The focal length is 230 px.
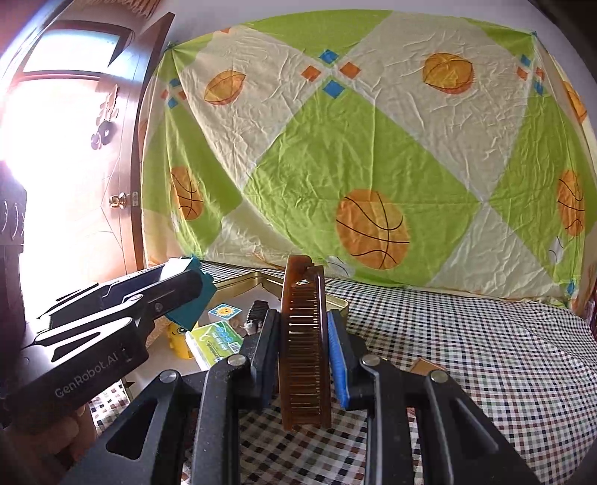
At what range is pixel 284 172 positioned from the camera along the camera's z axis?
18.98 inches

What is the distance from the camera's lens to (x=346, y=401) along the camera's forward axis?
65 millimetres

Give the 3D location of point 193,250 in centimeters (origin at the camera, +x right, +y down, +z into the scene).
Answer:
(-32.0, -1.9, 63.2)

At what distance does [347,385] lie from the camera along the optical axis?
0.069 meters

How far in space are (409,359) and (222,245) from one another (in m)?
0.528

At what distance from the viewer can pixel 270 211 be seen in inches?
20.68

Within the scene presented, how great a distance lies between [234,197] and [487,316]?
0.644 m

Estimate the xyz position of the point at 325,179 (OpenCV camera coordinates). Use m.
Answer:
(0.051, -0.160, 0.454)

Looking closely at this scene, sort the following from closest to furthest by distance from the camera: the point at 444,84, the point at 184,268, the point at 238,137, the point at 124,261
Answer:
the point at 184,268 < the point at 444,84 < the point at 238,137 < the point at 124,261

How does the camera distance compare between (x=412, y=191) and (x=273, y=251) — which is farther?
(x=273, y=251)

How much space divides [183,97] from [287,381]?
820 millimetres

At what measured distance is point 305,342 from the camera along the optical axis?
0.346ft

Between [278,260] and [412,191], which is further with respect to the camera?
[278,260]

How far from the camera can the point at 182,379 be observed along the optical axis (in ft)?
0.225

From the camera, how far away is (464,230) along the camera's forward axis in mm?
375

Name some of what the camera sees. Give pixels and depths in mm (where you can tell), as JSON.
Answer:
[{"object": "tray", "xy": [338, 304]}, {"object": "brown comb", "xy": [304, 335], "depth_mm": 107}, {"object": "dark clip", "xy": [256, 315], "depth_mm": 266}, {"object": "block", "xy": [192, 302], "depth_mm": 134}]

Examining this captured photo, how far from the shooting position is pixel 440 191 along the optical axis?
378 mm

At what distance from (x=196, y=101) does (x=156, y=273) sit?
0.627 meters
